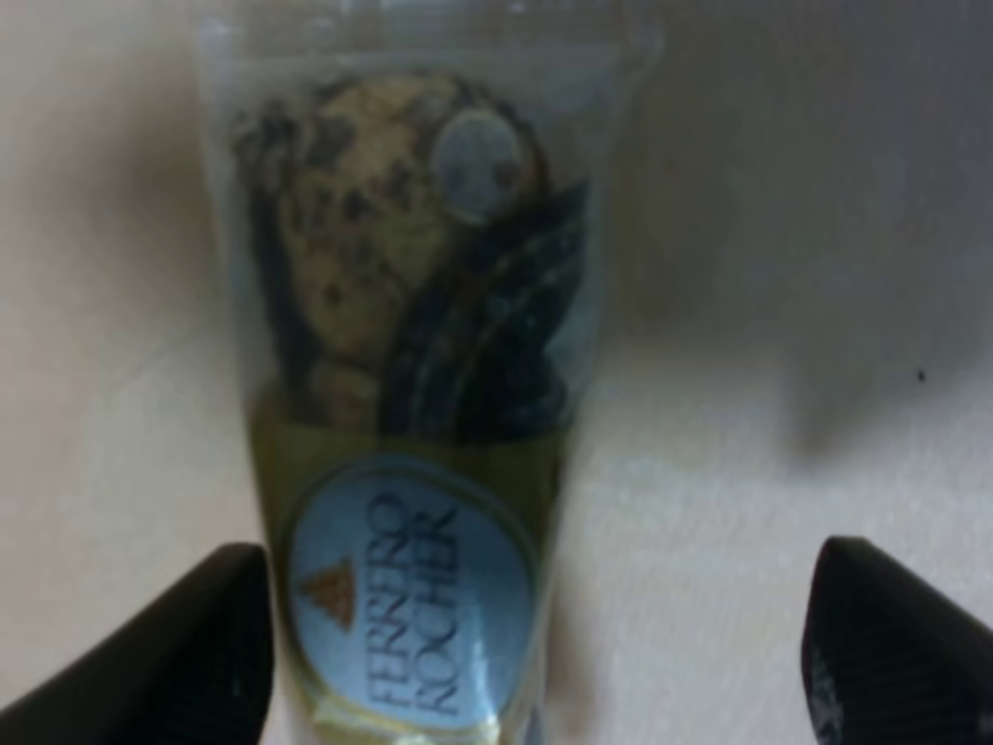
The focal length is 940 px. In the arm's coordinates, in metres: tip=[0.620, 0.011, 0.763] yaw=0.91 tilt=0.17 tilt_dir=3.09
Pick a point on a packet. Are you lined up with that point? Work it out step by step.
Packet: pixel (408, 154)
Spot straight below the gripper: (530, 607)
Gap right in the image ≈ -0.014 m
Gap up in the image ≈ 0.059 m
Image right, in the arm's axes = (cos(yaw), sin(yaw)) = (cos(0.91), sin(0.91)) = (0.614, 0.790)
Image up, in the arm's axes = (-sin(yaw), cos(yaw)) = (-0.790, 0.614)
Move = gap right × image right + gap up × image up = -0.014 × (0.614, 0.790) + 0.059 × (-0.790, 0.614) = (-0.055, 0.025) m
New position = tip + move = (0.620, 0.011) + (-0.055, 0.025) = (0.565, 0.036) m
Length of the move = √((-0.055)² + 0.025²) = 0.060 m
Lined up (within 0.02 m)? 0.060 ≥ 0.02, so no
